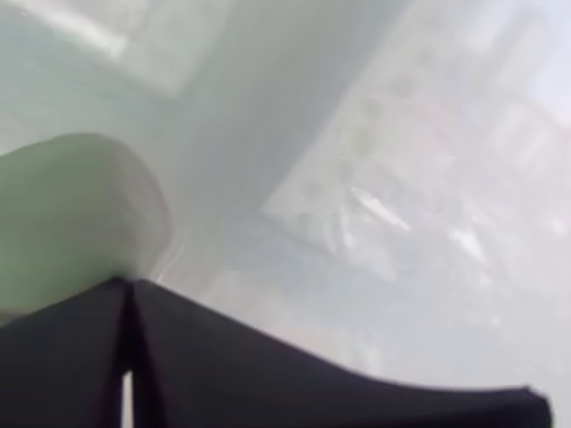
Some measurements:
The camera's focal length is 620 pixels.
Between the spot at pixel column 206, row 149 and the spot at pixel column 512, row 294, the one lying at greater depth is the spot at pixel column 512, row 294.
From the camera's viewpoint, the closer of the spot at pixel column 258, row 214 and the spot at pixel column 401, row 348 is the spot at pixel column 258, row 214.
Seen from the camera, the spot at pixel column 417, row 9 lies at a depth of 550 mm.
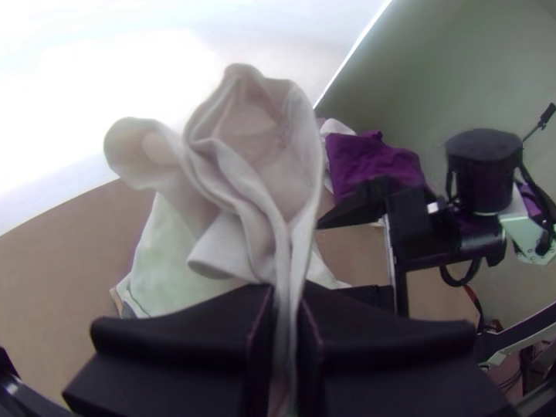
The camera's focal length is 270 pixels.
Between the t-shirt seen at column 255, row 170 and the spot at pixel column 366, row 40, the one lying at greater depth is the spot at pixel column 366, row 40.
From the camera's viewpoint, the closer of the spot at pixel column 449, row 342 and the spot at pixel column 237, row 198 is the spot at pixel column 449, row 342.
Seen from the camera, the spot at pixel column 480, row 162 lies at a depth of 170 mm.
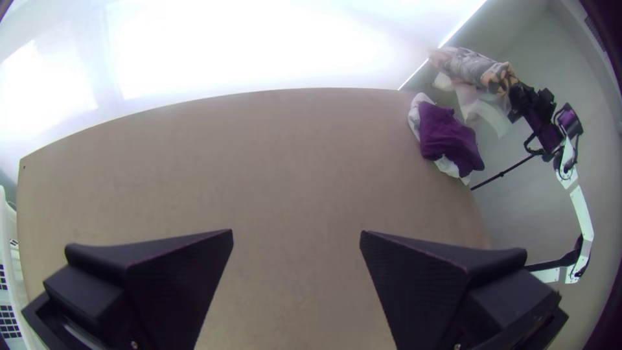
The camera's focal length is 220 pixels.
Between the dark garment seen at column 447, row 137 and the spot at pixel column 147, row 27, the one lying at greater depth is the dark garment seen at column 447, row 137.
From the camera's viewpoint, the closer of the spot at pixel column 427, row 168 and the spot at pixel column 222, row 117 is the spot at pixel column 222, row 117.
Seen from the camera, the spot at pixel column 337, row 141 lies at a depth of 459 mm.
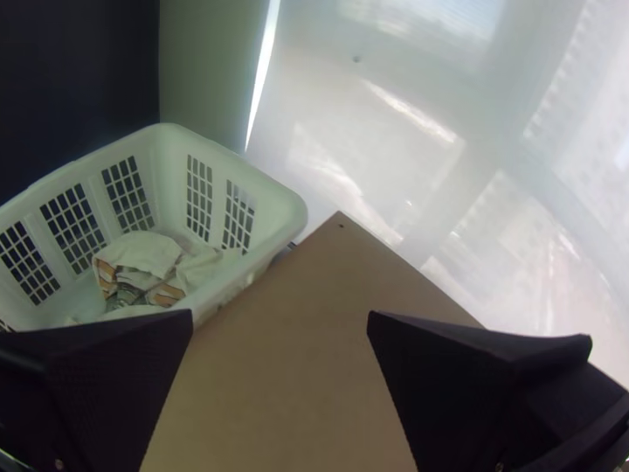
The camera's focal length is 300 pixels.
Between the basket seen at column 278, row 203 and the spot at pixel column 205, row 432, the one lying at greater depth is the basket seen at column 278, row 203.
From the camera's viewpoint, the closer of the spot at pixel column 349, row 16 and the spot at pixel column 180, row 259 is the spot at pixel column 349, row 16.
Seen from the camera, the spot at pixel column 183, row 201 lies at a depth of 615 mm.
